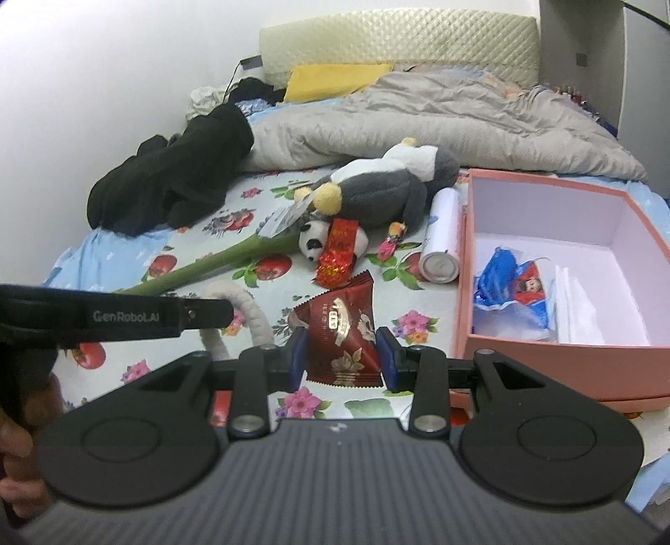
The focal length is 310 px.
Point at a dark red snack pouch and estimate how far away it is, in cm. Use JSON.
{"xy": [340, 345], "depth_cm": 13.3}
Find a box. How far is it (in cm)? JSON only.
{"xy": [591, 229], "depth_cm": 42.4}
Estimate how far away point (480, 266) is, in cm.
45.2
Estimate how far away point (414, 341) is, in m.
0.36
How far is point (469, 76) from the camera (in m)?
1.01
